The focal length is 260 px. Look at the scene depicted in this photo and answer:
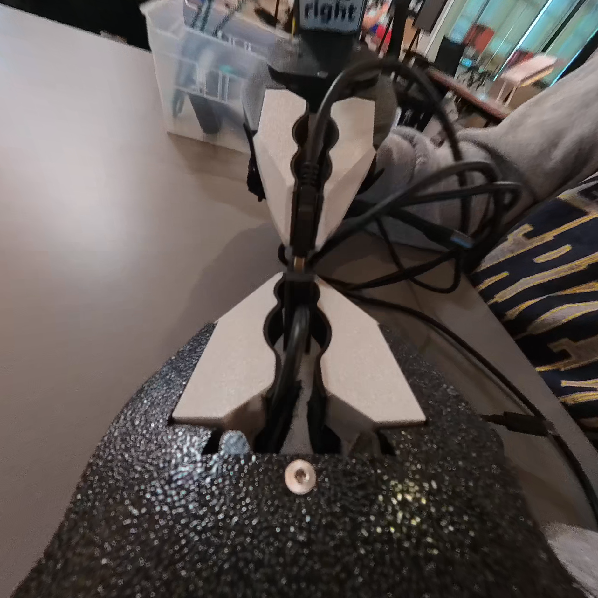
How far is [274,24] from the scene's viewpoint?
2272 mm

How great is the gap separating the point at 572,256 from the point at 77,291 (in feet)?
1.34

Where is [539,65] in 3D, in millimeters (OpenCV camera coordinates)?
(2056, -1997, 2196)

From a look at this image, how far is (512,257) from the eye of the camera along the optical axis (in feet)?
0.95

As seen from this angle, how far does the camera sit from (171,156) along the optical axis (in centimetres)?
28.3

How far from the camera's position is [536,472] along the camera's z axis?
0.597 feet

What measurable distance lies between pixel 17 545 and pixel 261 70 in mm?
256

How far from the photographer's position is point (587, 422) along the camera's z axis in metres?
0.23

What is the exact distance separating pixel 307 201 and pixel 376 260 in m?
0.18

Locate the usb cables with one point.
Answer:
(461,240)

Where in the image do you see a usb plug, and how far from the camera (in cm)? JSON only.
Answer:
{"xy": [304, 205], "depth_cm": 11.5}

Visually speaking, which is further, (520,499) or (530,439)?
(530,439)

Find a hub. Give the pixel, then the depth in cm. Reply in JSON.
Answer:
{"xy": [296, 337], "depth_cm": 8.5}

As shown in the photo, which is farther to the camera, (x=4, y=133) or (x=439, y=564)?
(x=4, y=133)

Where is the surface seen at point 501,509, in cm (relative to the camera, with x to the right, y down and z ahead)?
(3.9, 4.0, 4.9)

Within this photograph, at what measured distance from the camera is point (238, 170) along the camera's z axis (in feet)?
1.00

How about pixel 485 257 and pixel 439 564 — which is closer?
pixel 439 564

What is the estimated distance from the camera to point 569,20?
3808 mm

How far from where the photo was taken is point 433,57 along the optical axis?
411.0 cm

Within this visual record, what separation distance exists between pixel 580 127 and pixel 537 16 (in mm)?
7136
